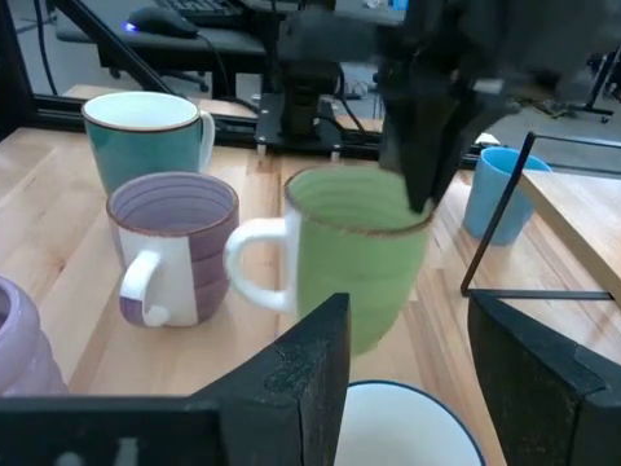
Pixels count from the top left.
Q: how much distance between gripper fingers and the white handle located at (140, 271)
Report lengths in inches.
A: The fingertips are 9 in from the white handle located at (140, 271).
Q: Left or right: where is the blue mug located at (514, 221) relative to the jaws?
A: Looks like right.
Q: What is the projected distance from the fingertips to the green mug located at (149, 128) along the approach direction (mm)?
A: Around 259 mm forward.
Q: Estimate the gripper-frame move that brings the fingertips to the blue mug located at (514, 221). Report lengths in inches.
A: The fingertips will meet the blue mug located at (514, 221) after a gripper-frame move of 6 in right, 4 in down and 15 in forward.
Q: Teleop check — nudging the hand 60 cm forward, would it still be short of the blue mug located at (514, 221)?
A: No
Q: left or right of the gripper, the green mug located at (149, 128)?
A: The green mug located at (149, 128)? left.
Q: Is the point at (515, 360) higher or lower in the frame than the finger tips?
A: In the frame, the point at (515, 360) appears lower than the finger tips.
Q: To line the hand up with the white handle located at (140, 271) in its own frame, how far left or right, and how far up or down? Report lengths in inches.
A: Aligning the claw with the white handle located at (140, 271) in the gripper's frame takes 6 in left and 2 in down.
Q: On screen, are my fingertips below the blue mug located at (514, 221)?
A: Yes.
